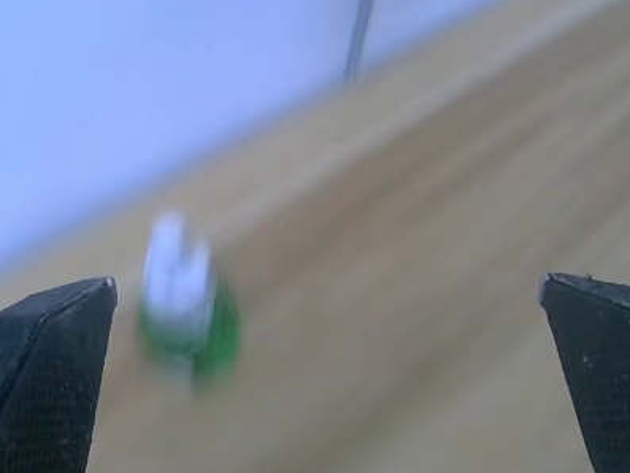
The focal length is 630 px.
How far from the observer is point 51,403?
72 mm

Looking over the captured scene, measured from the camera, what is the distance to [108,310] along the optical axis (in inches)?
3.80

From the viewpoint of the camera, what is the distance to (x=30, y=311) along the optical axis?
77mm

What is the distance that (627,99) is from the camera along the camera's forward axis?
39.8 centimetres

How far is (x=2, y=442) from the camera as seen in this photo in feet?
0.199

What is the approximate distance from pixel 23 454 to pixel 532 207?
0.321 meters

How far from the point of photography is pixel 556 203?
347 mm

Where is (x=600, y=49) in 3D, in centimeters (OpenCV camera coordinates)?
(18.9, -12.4, 42.8)

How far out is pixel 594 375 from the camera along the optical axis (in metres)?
0.090

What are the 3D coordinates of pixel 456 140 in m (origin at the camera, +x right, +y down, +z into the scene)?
(0.083, -0.057, 0.381)

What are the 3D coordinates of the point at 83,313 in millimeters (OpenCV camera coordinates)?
(-32, 11, 85)

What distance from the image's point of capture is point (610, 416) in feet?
0.278

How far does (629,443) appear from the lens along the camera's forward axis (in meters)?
0.080
